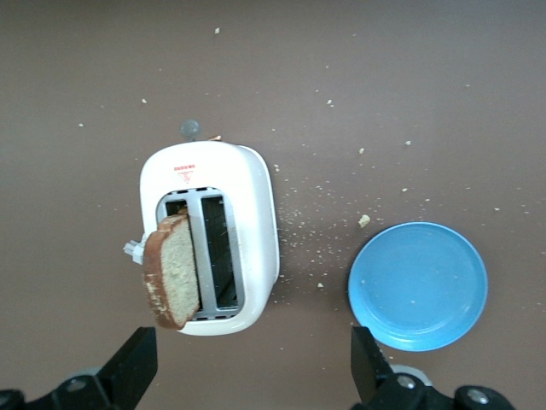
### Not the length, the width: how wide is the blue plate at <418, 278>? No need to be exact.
That'd be about 197 millimeters.

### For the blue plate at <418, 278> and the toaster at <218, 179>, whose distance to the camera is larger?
The blue plate is further away.

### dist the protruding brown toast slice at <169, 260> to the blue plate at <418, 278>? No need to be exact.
Close to 373 millimeters.

